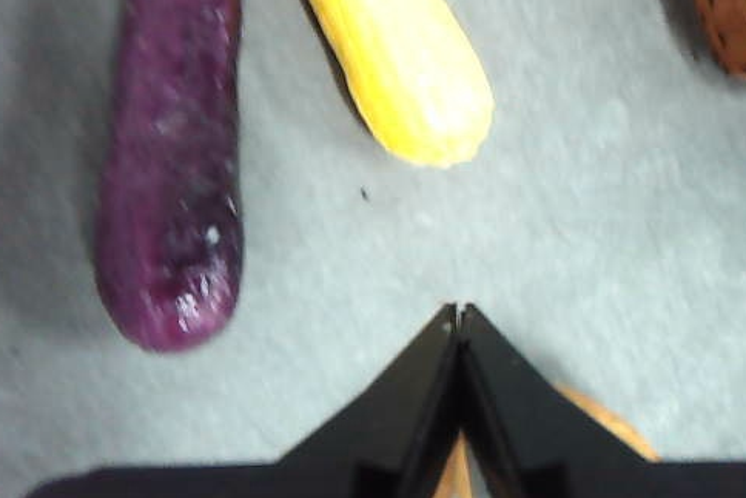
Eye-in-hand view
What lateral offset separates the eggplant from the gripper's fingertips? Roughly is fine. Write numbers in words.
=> Left by eighty-three millimetres
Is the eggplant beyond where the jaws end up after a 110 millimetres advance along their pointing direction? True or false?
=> False
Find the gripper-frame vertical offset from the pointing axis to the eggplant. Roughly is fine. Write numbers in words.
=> Up by seventeen millimetres
